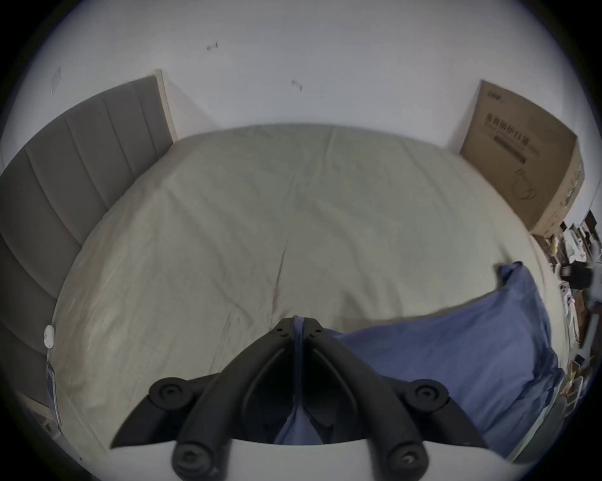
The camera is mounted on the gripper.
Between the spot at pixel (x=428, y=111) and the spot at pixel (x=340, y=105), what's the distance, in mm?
Estimated: 437 mm.
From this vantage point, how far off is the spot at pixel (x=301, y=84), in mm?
The camera is 548 mm from the spot at pixel (x=301, y=84).
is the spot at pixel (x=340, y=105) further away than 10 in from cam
yes
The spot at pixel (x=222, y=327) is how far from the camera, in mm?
It's about 170 mm away.
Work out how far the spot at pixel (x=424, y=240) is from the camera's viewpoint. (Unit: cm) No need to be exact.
26 cm.
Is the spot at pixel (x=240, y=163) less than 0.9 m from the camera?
yes
